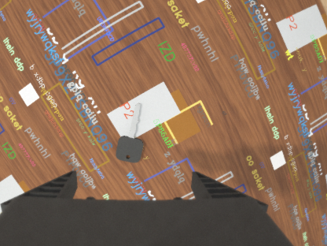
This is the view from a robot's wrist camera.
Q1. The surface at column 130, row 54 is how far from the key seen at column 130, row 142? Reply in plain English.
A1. From the key seen at column 130, row 142 to the surface at column 130, row 54 it is 8.3 cm.

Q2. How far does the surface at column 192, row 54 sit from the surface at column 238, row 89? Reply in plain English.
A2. Going straight from the surface at column 238, row 89 to the surface at column 192, row 54 covers 5.6 cm.

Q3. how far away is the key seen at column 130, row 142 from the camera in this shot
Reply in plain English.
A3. In this image, the depth of the key seen at column 130, row 142 is roughly 24.7 cm.

